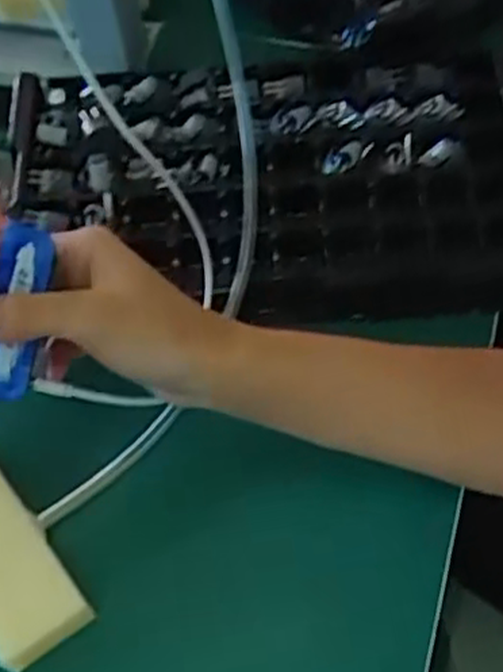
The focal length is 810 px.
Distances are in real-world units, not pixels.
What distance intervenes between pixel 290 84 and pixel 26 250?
0.290m

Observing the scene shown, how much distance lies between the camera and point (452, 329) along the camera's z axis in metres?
0.518

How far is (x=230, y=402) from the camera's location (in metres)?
0.402

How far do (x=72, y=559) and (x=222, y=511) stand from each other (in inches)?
3.48

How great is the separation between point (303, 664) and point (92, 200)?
32.3 centimetres

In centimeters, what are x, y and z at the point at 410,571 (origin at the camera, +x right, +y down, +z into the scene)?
(9.1, 13.4, 44.7)

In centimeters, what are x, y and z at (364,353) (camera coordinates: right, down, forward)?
(5.8, 1.0, 41.8)

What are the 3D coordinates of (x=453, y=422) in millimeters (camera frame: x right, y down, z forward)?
(106, 45, 420)

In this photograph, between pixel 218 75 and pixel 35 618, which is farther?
pixel 218 75

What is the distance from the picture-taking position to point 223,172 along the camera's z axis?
1.810ft

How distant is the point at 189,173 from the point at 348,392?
216mm

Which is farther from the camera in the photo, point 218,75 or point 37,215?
point 218,75

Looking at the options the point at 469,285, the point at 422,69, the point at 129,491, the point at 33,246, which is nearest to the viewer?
the point at 33,246

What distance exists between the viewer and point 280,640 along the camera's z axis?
44.5 cm

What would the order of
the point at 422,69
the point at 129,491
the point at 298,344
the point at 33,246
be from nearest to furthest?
1. the point at 33,246
2. the point at 298,344
3. the point at 129,491
4. the point at 422,69

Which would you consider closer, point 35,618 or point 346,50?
point 35,618

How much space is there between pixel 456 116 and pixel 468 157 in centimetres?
3.3

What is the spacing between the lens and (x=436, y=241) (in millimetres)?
516

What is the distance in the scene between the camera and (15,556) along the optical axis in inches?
16.47

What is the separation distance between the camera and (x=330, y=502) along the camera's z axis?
1.509ft

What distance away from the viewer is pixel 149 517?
453 mm

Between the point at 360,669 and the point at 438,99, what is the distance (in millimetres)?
373

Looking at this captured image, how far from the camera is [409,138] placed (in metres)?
0.552
